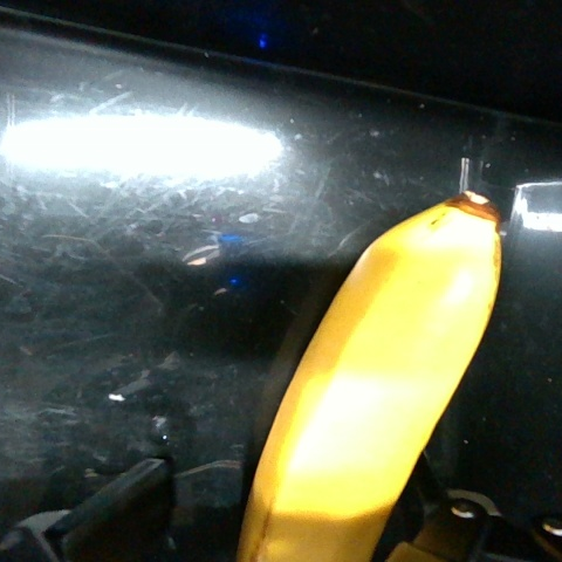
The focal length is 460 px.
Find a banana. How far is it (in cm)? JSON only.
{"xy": [378, 376], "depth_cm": 10.6}
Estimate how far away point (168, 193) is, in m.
0.129
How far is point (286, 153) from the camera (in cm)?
13.2
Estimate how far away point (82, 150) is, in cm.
12.4
